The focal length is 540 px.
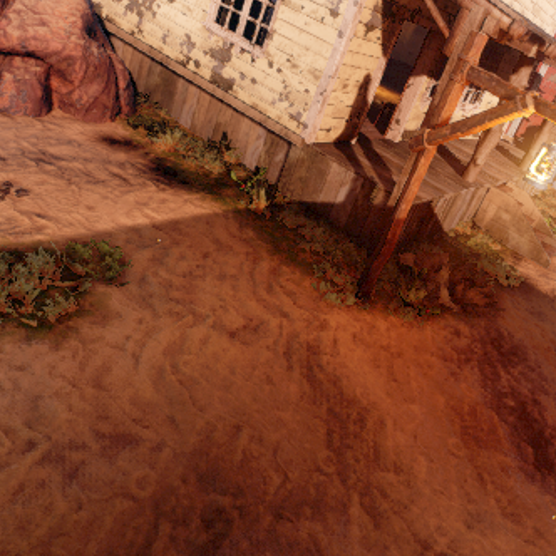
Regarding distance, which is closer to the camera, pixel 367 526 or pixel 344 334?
pixel 367 526

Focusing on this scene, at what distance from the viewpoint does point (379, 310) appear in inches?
261

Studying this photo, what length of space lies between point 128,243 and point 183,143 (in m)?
3.37

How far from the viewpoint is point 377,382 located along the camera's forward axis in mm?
5453

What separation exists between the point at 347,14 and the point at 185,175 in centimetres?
335

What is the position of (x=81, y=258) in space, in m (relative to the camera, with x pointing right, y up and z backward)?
(-1.88, 0.22, -5.57)

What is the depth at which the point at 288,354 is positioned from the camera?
5.43 metres

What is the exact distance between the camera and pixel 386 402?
5.24 m

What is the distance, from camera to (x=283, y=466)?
14.0 feet

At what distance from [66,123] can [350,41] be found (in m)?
4.45

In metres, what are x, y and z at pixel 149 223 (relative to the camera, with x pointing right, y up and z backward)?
(-1.49, 0.69, -6.69)

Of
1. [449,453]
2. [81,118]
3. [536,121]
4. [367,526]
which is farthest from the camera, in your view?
[536,121]

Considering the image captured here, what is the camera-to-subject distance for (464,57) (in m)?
5.15

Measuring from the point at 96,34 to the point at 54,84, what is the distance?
3.82 feet

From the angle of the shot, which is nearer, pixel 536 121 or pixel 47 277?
pixel 47 277

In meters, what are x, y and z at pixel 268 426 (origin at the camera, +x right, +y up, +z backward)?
(-0.04, -1.19, -4.57)

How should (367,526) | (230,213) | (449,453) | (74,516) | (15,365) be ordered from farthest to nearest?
(230,213), (449,453), (15,365), (367,526), (74,516)

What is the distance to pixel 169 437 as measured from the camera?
13.9 ft

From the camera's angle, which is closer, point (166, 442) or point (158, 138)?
point (166, 442)

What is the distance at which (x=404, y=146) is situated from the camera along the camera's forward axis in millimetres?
10155

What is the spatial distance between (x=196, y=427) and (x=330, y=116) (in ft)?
18.3

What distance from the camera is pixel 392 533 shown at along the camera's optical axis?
405 cm

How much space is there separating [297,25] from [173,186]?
3063 mm
